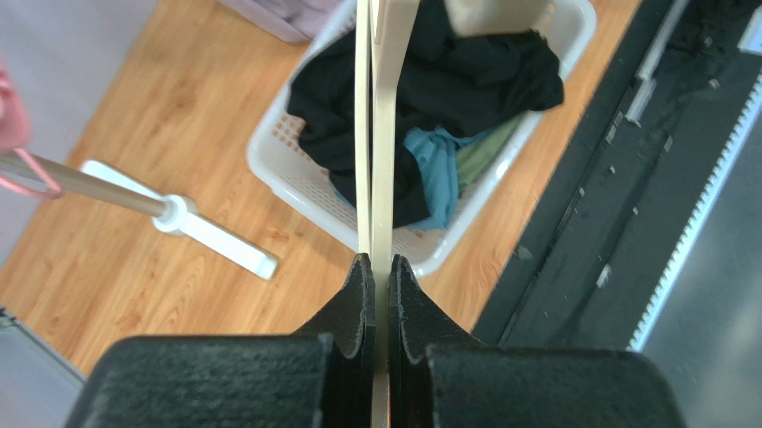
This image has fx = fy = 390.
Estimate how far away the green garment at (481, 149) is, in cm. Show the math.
Physical span ≈ 8.1 cm
Opposite edges: (457, 174), (514, 118)
Apparent span = √((514 − 457)² + (174 − 118)²) = 80 px
Depth = focal length × physical span ÷ apparent span = 390 × 8.1 ÷ 80 = 39.5 cm
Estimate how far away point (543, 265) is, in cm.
46.2
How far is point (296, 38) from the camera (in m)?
0.55
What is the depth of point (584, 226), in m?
0.46
